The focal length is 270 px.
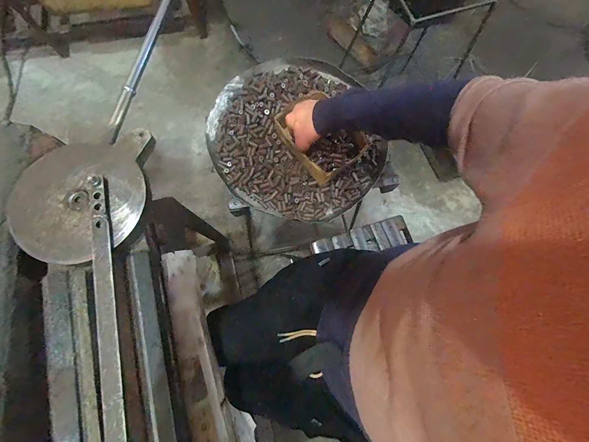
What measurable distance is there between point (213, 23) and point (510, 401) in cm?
187.3

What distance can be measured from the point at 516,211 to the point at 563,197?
0.029 meters

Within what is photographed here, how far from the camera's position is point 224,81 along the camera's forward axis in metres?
1.540

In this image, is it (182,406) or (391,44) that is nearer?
(182,406)

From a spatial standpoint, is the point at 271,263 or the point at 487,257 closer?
the point at 487,257

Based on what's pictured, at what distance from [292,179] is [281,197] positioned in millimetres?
44

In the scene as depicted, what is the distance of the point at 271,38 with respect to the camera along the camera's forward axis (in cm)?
160.4

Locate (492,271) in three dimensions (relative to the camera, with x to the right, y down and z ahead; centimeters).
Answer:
(14.5, 3.7, 19.6)

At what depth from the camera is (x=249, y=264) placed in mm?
1190

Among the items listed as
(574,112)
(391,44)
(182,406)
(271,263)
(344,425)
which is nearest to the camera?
(574,112)

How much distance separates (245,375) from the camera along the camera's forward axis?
564 mm

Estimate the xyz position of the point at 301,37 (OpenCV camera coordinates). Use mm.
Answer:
(39, -1078, 1581)

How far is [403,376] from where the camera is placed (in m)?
0.252

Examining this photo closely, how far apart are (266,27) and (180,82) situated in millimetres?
600

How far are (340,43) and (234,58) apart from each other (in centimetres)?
60.6

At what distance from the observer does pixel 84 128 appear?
1.029 m

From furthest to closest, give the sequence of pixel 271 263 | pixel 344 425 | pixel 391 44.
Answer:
pixel 391 44, pixel 271 263, pixel 344 425

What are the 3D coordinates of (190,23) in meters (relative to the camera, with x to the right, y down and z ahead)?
(-0.554, -1.048, 1.427)

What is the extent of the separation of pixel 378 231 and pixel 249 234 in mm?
700

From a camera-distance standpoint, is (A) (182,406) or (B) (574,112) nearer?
(B) (574,112)

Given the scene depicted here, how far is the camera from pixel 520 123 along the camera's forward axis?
22.8cm

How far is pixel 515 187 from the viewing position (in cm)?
20.6

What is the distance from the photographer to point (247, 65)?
1.550 meters
